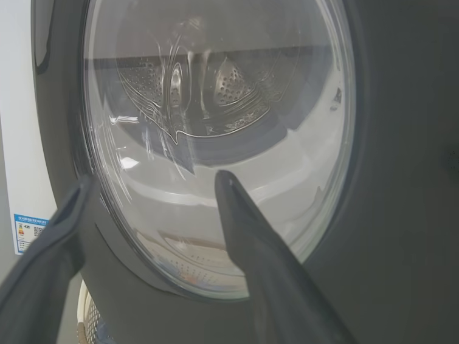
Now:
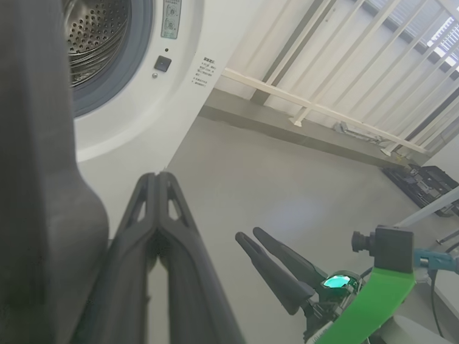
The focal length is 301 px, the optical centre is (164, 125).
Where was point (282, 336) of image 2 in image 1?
out of view
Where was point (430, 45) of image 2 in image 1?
out of view
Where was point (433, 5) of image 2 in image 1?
out of view
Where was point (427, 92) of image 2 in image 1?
out of view
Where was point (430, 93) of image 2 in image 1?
out of view
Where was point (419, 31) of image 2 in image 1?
out of view
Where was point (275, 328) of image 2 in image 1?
out of view
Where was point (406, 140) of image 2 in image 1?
out of view
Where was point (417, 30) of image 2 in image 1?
out of view
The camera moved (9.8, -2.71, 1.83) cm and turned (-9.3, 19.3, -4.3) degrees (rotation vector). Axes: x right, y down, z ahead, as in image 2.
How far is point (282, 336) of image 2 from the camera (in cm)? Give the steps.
Same point in image 1: out of view, so can't triangulate
Depth ≈ 68.8 cm
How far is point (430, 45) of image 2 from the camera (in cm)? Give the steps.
Same point in image 1: out of view, so can't triangulate
Depth ≈ 138.0 cm
